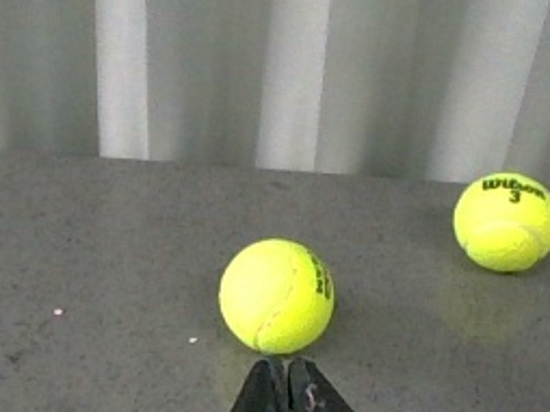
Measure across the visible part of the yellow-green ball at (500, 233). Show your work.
Actual size ~ 6.4 cm
Edges: (485, 264), (527, 179)
Size in the image = sqrt((527 - 485)**2 + (264 - 179)**2) = 95 px
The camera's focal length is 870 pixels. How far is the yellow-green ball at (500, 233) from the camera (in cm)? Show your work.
Distance = focal length * actual size / size in the image = 870 * 6.4 / 95 = 58.6 cm
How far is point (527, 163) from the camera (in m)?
0.704
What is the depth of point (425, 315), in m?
0.558
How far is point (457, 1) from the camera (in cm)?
64.6
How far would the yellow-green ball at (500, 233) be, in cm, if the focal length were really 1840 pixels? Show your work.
Distance = focal length * actual size / size in the image = 1840 * 6.4 / 95 = 124.0 cm
